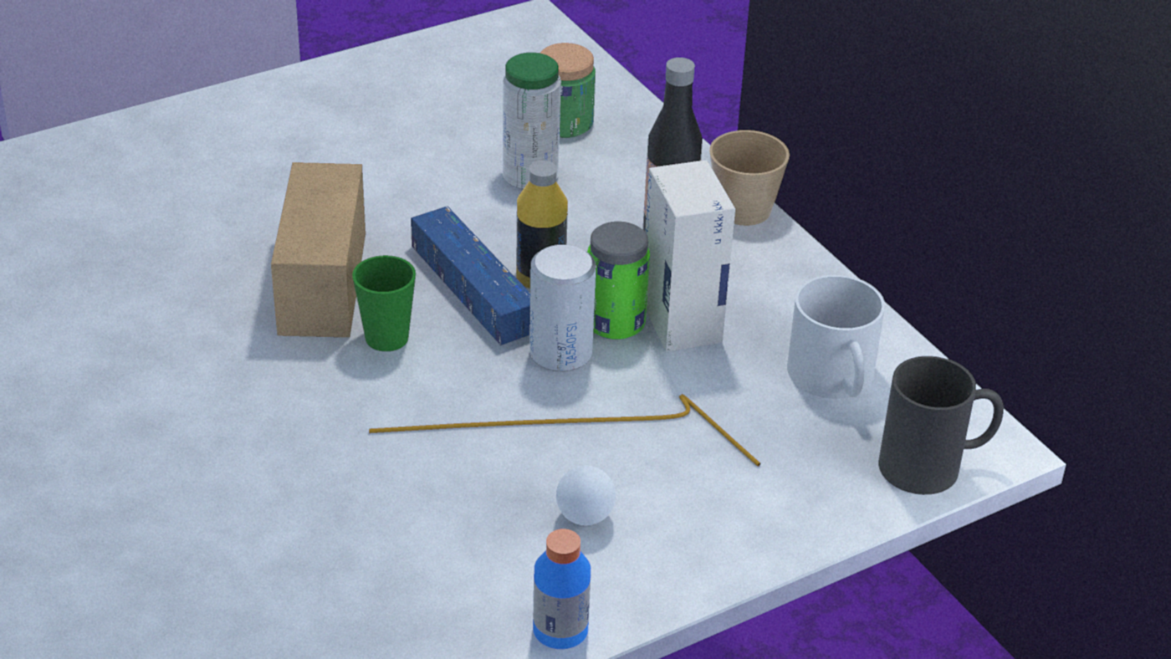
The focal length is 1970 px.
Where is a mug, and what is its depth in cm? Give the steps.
Pixel: (832, 349)
Endpoints: (826, 397), (843, 276)
Apparent size = √((843 - 826)² + (397 - 276)²) = 122 px
Actual size ≈ 13.0 cm
Depth = focal length × actual size / apparent size = 1970 × 13.0 / 122 = 209.9 cm
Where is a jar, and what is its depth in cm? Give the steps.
Pixel: (529, 114)
Endpoints: (503, 120), (559, 120)
Apparent size = 559 - 503 = 56 px
Actual size ≈ 6.4 cm
Depth = focal length × actual size / apparent size = 1970 × 6.4 / 56 = 225.1 cm
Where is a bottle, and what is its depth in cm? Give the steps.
Pixel: (539, 217)
Endpoints: (517, 224), (566, 224)
Apparent size = 566 - 517 = 49 px
Actual size ≈ 5.3 cm
Depth = focal length × actual size / apparent size = 1970 × 5.3 / 49 = 213.1 cm
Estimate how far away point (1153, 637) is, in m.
2.51
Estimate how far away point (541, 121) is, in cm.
224.8
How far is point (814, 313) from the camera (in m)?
2.07
